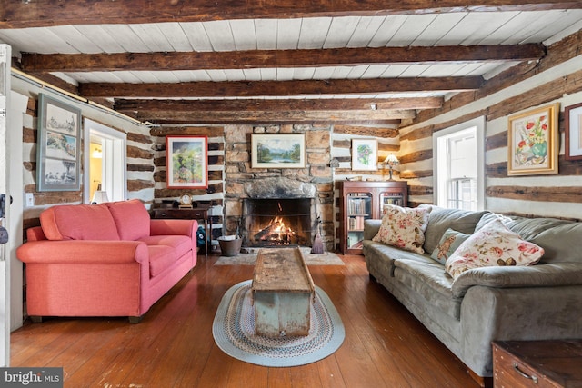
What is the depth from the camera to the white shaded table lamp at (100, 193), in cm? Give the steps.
Edges: (99, 183), (99, 203)
True size parallel to the image plane ≈ 25.0 cm
Size in pixels = 203 - 183 = 20 px
Focal length ≈ 280 px
Distance from the camera = focal length · true size / size in pixels = 280 · 25.0 / 20 = 350.0 cm
